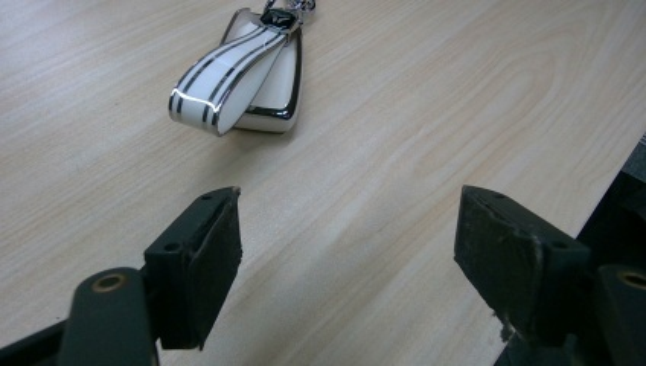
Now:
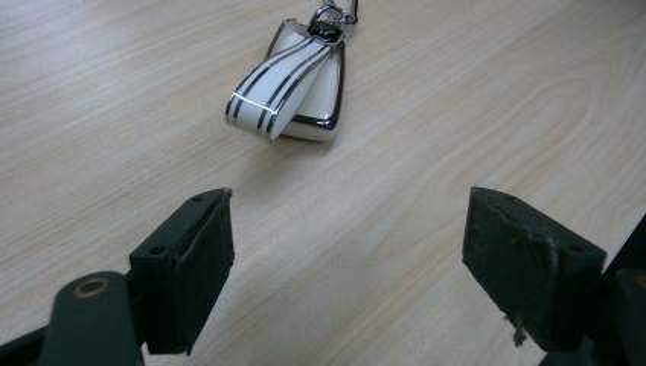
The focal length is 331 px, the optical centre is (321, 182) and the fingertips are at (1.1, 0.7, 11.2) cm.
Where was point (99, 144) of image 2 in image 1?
[50, 150]
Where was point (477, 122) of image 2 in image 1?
[442, 102]
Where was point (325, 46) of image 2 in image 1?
[279, 34]
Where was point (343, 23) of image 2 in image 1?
[299, 9]
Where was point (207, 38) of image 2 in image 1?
[159, 36]
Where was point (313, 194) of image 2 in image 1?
[274, 186]
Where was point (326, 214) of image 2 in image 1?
[289, 205]
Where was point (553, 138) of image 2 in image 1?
[519, 112]
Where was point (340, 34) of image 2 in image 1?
[295, 21]
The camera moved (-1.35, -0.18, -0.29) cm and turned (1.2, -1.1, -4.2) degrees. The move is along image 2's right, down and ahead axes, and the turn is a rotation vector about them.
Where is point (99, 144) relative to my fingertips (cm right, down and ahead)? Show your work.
In image 1: (50, 150)
Lens distortion: small
Without the rotation = (50, 150) rotated by (-1.2, 1.1, 4.2) degrees = (64, 138)
Disparity in x = 64 - 99 = -35 px
Pixels from centre = 64 - 321 = -257 px
Depth = (focal length * move right - pixels from centre * move ahead) / disparity = (331 * (-1.35) - (-257) * (-0.29)) / (-35) = (-446.85 - 74.53) / (-35) = -521.38 / (-35) = 14.9 cm
Right of the camera = (x - centre x) * depth / focal length = (99 - 321) * 14.9 / 331 = -10.0 cm
Down from the camera = (y - centre y) * depth / focal length = (144 - 182) * 14.9 / 331 = -1.7 cm
From the fingertips = (right, down, depth) - fingertips = (-10.0, -1.7, 14.9) - (1.1, 0.7, 11.2) = (-11.1, -2.4, 3.7) cm
Is that point where the fingertips would close? no
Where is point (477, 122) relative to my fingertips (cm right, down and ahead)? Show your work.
In image 1: (442, 102)
Lens distortion: small
Without the rotation = (442, 102) rotated by (-1.2, 1.1, 4.2) degrees = (454, 118)
Disparity in x = 454 - 477 = -23 px
Pixels from centre = 454 - 321 = 133 px
Depth = (focal length * move right - pixels from centre * move ahead) / disparity = (331 * (-1.35) - 133 * (-0.29)) / (-23) = (-446.85 - (-38.57)) / (-23) = -408.28 / (-23) = 17.8 cm
Right of the camera = (x - centre x) * depth / focal length = (477 - 321) * 17.8 / 331 = 8.4 cm
Down from the camera = (y - centre y) * depth / focal length = (122 - 182) * 17.8 / 331 = -3.2 cm
From the fingertips = (right, down, depth) - fingertips = (8.4, -3.2, 17.8) - (1.1, 0.7, 11.2) = (7.3, -3.9, 6.6) cm
Is that point where the fingertips would close? no
